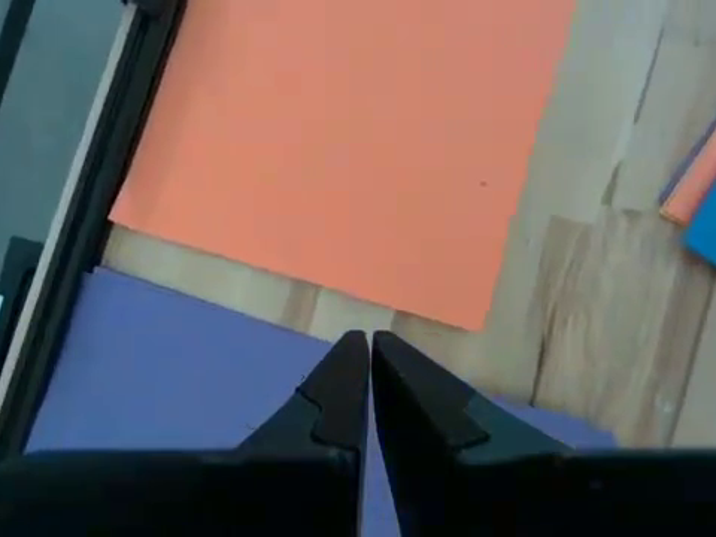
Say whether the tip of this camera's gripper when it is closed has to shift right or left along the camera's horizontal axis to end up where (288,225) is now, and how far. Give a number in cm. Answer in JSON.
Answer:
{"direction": "left", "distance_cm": 4.4}

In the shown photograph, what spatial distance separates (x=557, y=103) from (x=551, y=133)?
0.017 m

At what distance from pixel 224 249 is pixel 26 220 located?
1.034 m

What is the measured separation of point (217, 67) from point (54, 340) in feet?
0.645

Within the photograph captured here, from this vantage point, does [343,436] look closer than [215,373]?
Yes

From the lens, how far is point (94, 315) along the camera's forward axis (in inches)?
11.25

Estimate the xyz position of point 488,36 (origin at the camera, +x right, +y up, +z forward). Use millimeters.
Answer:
(75, 133, 283)

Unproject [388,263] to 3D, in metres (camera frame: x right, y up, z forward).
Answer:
(0.017, 0.003, 0.273)

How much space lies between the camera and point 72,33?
3.633ft

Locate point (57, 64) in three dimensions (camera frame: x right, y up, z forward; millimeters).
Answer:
(-713, 484, 1100)

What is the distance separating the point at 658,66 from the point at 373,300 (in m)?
0.199

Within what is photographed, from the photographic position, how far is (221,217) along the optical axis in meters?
0.288

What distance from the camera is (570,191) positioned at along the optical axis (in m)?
0.267

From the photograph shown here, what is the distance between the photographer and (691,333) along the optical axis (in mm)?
251

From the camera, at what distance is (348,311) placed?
0.896 ft

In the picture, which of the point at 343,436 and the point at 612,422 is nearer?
the point at 343,436

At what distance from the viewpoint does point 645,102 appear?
26.8 centimetres

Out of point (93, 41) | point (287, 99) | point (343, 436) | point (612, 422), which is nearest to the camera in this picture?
point (343, 436)

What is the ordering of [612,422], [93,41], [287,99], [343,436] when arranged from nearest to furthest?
[343,436] → [612,422] → [287,99] → [93,41]

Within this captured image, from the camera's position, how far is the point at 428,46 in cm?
28.6

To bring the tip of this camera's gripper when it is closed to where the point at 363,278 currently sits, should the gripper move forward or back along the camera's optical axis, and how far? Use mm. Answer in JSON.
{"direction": "forward", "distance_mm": 164}

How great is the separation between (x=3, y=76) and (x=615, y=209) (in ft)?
4.479

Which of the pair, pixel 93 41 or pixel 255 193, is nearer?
pixel 255 193

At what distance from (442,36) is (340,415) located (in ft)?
0.901

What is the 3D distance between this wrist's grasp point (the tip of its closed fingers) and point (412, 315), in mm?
161

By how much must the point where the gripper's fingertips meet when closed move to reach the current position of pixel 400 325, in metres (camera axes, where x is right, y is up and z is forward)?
(0.020, -0.012, 0.159)

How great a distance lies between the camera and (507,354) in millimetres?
260
